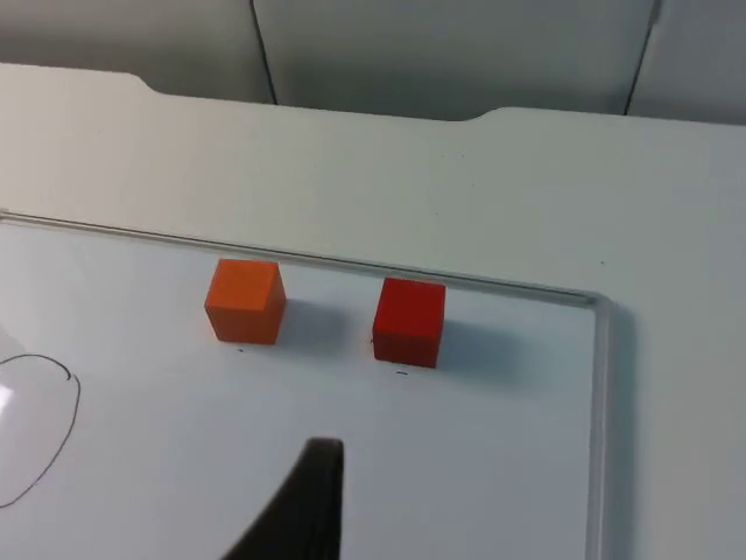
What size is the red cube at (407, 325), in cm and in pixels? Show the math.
Real span ~ 6.7 cm
Edge pixels: (401, 363), (415, 281)
Span in the image = sqrt((415 - 401)**2 + (363 - 281)**2) = 83 px
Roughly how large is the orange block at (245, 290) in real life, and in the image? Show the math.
Real span ~ 6.9 cm
Edge pixels: (242, 342), (248, 260)
Span in the image = sqrt((248 - 242)**2 + (342 - 260)**2) = 82 px
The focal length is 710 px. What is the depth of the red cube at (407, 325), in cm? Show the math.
Distance = focal length * real span / span in the image = 710 * 6.7 / 83 = 57.3 cm
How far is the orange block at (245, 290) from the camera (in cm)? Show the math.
Distance = focal length * real span / span in the image = 710 * 6.9 / 82 = 59.7 cm
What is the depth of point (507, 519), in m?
0.498
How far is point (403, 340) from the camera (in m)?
0.539
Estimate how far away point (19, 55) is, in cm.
91.0
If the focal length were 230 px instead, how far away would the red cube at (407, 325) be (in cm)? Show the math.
Distance = focal length * real span / span in the image = 230 * 6.7 / 83 = 18.6 cm
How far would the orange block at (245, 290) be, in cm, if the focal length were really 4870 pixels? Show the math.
Distance = focal length * real span / span in the image = 4870 * 6.9 / 82 = 409.8 cm
